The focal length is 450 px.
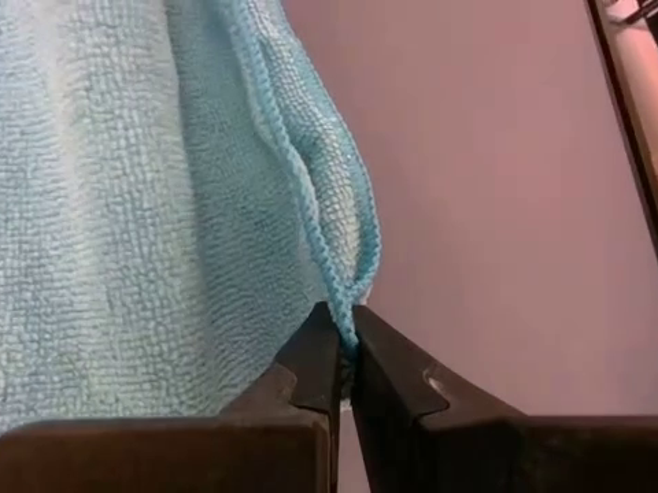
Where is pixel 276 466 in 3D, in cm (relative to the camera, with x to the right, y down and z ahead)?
(-0.4, 1.8, 3.5)

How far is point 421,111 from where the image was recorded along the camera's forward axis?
0.561 feet

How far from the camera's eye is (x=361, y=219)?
0.117 m

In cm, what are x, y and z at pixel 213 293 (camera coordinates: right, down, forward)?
(-3.1, 1.3, 11.7)

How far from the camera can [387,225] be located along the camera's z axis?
15.5cm

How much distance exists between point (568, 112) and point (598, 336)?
0.101m

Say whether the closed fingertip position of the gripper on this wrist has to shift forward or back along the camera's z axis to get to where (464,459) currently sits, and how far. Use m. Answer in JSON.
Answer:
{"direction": "back", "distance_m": 0.064}

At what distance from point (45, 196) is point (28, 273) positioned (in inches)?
0.79

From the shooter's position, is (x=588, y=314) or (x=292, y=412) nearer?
(x=292, y=412)

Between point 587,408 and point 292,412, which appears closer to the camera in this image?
point 292,412

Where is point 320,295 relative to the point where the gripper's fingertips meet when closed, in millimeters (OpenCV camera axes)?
(-6, -8, 2)

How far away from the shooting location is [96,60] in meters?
0.119

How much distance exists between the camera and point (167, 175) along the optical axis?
0.396 feet

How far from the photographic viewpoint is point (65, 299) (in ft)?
0.343

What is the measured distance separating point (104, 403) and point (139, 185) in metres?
0.056

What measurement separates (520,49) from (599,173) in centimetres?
6.7

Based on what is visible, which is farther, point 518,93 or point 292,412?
point 518,93

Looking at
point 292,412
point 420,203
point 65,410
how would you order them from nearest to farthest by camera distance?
point 292,412 < point 65,410 < point 420,203

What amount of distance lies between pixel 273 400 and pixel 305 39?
13.1 cm

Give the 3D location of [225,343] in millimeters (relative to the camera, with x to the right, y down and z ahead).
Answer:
(-27, 25, 114)

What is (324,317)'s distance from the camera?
9.7cm

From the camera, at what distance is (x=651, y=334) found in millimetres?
206

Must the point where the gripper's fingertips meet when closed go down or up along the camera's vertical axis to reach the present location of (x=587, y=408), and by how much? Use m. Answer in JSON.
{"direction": "down", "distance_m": 0.044}

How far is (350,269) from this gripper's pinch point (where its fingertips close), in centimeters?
1.5

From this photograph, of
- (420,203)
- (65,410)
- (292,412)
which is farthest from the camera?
(420,203)

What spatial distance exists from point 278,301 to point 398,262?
55 millimetres

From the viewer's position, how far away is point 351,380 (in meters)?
0.092
